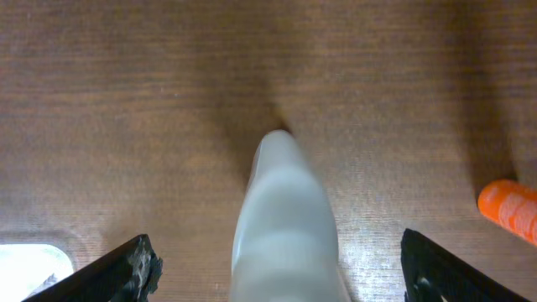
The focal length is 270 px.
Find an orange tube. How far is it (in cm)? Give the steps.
Position in the image: (508, 200)
Opposite edges: (504, 227), (524, 187)
Apparent span = sqrt((524 - 504)**2 + (227 - 187)**2) = 45 px
Actual span ~ 2.5 cm
Depth = focal length * actual span / apparent span = 270 * 2.5 / 45 = 15.0 cm
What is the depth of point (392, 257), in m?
0.183
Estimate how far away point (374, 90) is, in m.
0.160
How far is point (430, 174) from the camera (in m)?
0.171
